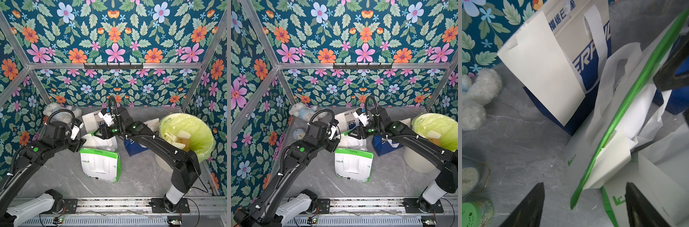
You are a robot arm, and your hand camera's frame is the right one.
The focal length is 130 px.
How much more forward travel do the fingers need to be level with the green tin at <470, 216>?
1. 10.0 centimeters
2. 2.7 centimeters
3. 4.1 centimeters
4. 6.4 centimeters
1. 10.0 centimeters
sideways move needed to align with the green tin at <470, 216>?
1. 25.8 centimeters right
2. 25.8 centimeters left
2. 25.8 centimeters left
